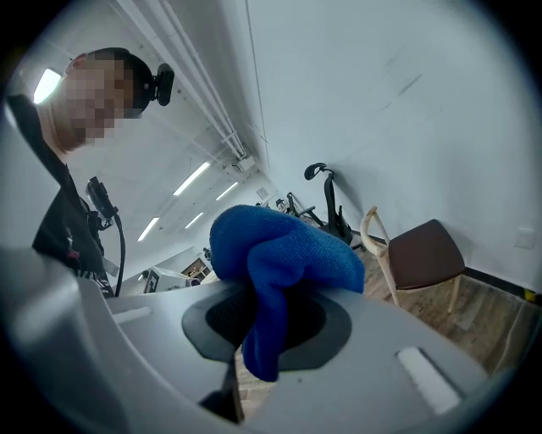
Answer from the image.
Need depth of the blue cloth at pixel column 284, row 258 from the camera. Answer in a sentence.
It's about 79mm away.
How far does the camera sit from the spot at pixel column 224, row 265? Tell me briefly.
Roughly 90mm from the viewpoint.
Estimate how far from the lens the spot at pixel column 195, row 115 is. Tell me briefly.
About 2094mm.
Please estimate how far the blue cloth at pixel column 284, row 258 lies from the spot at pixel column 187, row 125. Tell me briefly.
Looks like 3352mm.
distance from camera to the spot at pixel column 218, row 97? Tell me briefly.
About 1378mm.
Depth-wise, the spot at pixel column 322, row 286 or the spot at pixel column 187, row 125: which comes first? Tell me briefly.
The spot at pixel column 322, row 286, it seems.
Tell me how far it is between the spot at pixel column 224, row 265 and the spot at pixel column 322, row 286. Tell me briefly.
roughly 73mm
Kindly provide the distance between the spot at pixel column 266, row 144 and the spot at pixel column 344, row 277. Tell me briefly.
~2794mm
